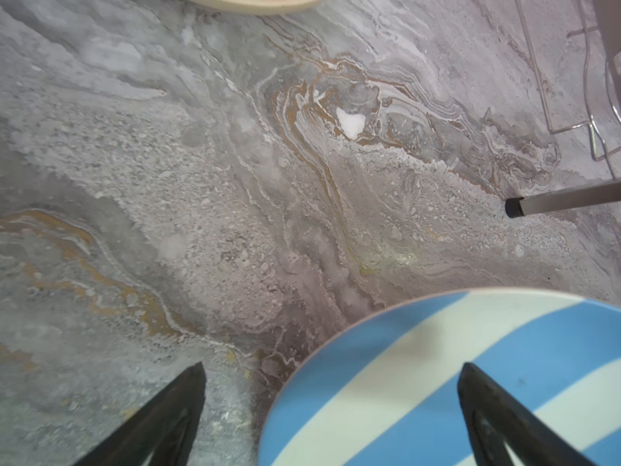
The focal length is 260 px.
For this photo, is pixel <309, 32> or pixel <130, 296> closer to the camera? pixel <130, 296>
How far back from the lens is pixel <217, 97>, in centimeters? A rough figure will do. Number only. 15
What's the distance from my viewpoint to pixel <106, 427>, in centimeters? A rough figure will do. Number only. 13
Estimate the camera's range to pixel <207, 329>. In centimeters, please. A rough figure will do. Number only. 14
